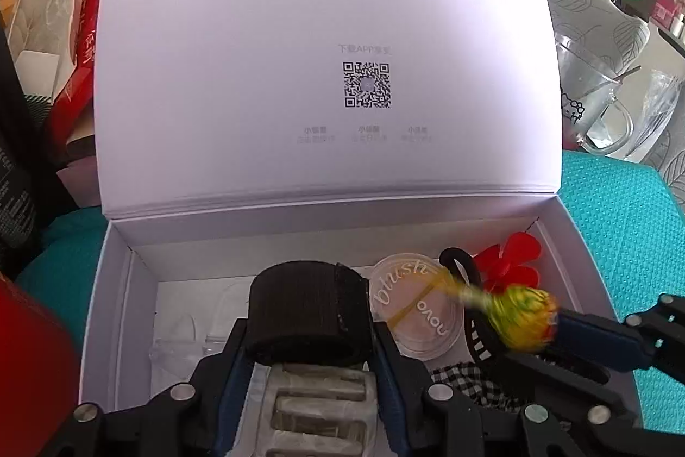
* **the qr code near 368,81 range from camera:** 11 cm
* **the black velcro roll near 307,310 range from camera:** 9 cm
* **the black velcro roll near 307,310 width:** 4 cm
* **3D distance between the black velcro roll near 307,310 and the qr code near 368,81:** 9 cm
